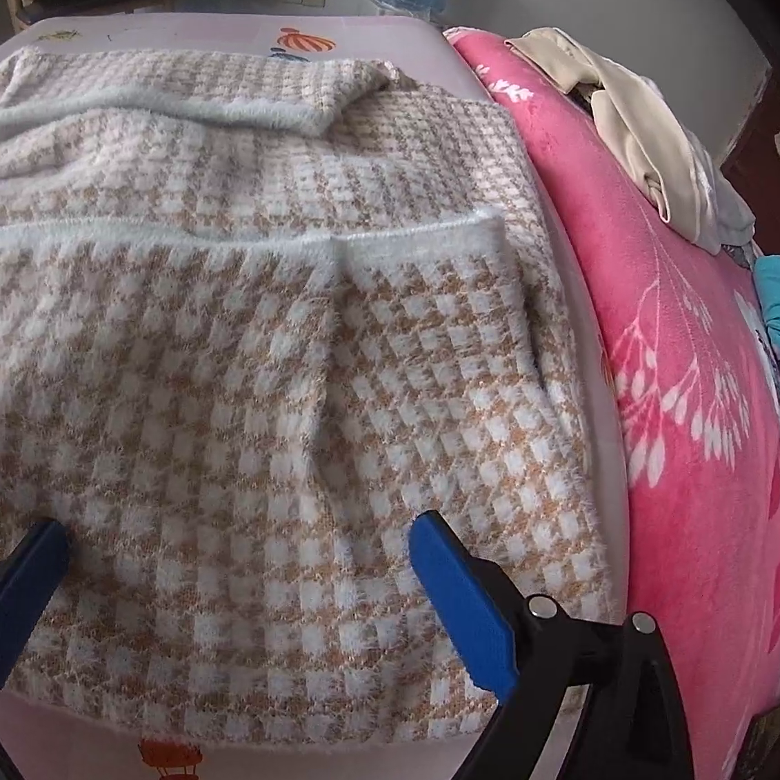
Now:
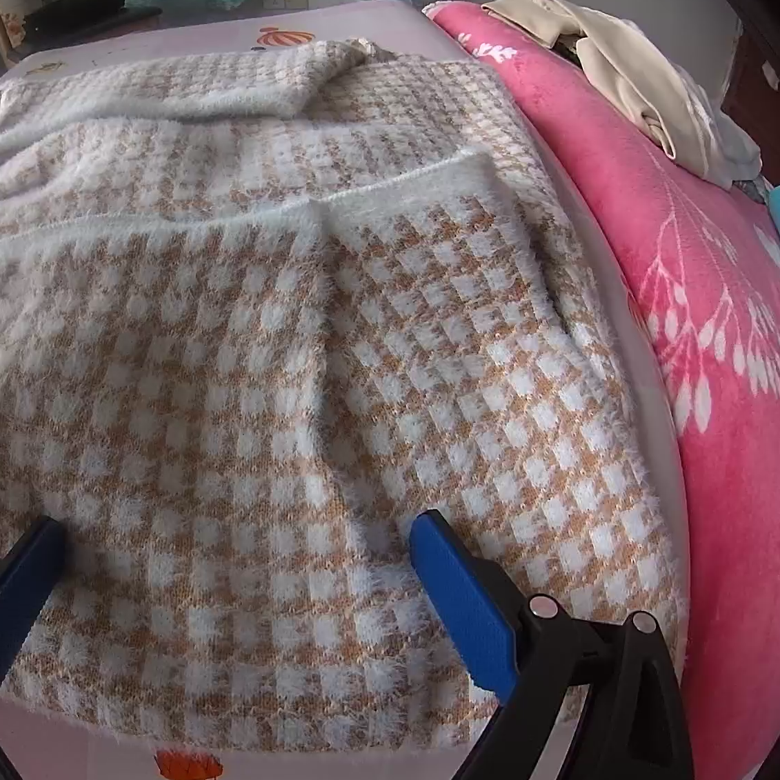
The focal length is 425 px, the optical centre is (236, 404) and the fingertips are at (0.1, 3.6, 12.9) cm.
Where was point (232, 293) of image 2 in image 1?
[244, 316]
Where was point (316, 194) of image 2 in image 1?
[336, 230]
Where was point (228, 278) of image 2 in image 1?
[243, 302]
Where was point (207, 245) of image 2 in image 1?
[228, 266]
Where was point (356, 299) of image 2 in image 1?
[358, 336]
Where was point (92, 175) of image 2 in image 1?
[114, 172]
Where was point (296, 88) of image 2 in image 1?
[322, 109]
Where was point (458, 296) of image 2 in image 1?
[451, 344]
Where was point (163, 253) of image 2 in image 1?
[183, 268]
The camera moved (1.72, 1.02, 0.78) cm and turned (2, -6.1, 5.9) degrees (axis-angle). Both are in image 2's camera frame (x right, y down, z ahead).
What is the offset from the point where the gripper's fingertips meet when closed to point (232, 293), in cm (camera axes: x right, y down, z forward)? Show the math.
Match in image 1: (244, 316)
Lens distortion: small
Without the rotation = (244, 316) rotated by (-2, 6.1, -5.9) degrees = (281, 328)
Disparity in x = 281 - 232 = 49 px
Pixels from centre = 281 - 236 = 45 px
Depth = (focal length * move right - pixels from centre * move ahead) / disparity = (425 * 1.72 - 45 * 0.78) / 49 = (731 - 35.1) / 49 = 695.9 / 49 = 14.2 cm
Right of the camera = (x - centre x) * depth / focal length = (232 - 236) * 14.2 / 425 = -0.1 cm
Down from the camera = (y - centre y) * depth / focal length = (293 - 404) * 14.2 / 425 = -3.7 cm
Offset = (right, down, depth) - fingertips = (-0.1, -3.7, 14.2) - (0.1, 3.6, 12.9) = (-0.2, -7.3, 1.3) cm
Between the fingers? no
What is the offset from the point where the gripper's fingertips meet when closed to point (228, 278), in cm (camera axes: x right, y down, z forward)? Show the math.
Match in image 1: (243, 302)
Lens distortion: small
Without the rotation = (243, 302) rotated by (-2, 6.1, -5.9) degrees = (278, 314)
Disparity in x = 278 - 228 = 50 px
Pixels from centre = 278 - 236 = 42 px
Depth = (focal length * move right - pixels from centre * move ahead) / disparity = (425 * 1.72 - 42 * 0.78) / 50 = (731 - 32.76) / 50 = 698.24 / 50 = 14.0 cm
Right of the camera: about -0.3 cm
Down from the camera: about -4.3 cm
Offset = (right, down, depth) - fingertips = (-0.3, -4.3, 14.0) - (0.1, 3.6, 12.9) = (-0.4, -7.9, 1.1) cm
Between the fingers? no
